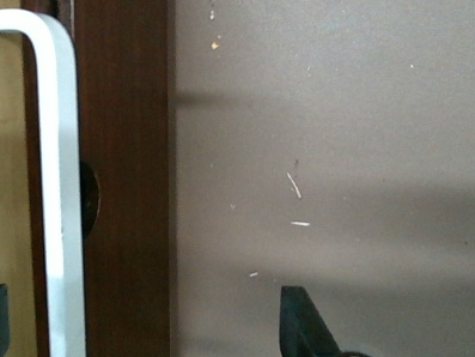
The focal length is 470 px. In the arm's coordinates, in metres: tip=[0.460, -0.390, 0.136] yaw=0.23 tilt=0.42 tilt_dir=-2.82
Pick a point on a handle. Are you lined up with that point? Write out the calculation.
Handle: at (49, 38)
Where the gripper would land: (252, 191)
Error right in the picture: about -0.031 m
Error up in the picture: about 0.091 m
Picture right, in the arm's axes = (cos(yaw), sin(yaw)) = (cos(0.23), sin(0.23)) = (0.974, 0.228)
Picture up, in the arm's axes = (-sin(yaw), cos(yaw)) = (-0.228, 0.974)
Move = error right * picture right + error up * picture up = -0.031 * (0.974, 0.228) + 0.091 * (-0.228, 0.974) = (-0.051, 0.082) m
Target = tip + move = (0.460, -0.390) + (-0.051, 0.082) = (0.409, -0.308) m
Distance to move = sqrt((-0.051)^2 + 0.082^2) = 0.097 m
Lined up (within 0.02 m)? 0.097 >= 0.02, so no
